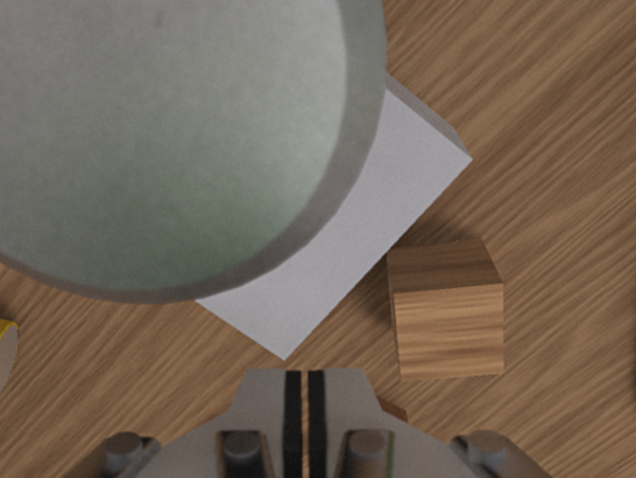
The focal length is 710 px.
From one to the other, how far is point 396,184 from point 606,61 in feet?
0.227

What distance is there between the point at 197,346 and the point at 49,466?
80 millimetres

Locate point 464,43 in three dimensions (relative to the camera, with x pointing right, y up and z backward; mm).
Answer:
(39, 53, -196)

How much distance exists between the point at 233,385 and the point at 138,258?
17.6 cm

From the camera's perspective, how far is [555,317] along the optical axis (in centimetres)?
23.0

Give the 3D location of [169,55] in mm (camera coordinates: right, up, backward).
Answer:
(-14, 17, -65)

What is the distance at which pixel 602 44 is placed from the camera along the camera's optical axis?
196 millimetres

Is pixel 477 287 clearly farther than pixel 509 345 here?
No

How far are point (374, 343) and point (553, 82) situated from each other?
3.82 inches

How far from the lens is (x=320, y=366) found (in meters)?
0.239

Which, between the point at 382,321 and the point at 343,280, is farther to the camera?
the point at 382,321

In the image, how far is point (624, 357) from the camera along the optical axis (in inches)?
9.30

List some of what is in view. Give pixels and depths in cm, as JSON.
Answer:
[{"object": "can", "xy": [131, 104], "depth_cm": 6.7}, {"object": "block", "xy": [357, 231], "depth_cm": 18.7}]

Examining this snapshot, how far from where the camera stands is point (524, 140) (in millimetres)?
207

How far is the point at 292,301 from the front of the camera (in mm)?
196

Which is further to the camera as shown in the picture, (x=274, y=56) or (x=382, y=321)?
(x=382, y=321)

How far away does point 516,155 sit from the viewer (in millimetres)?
208

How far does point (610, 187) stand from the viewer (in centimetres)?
21.2
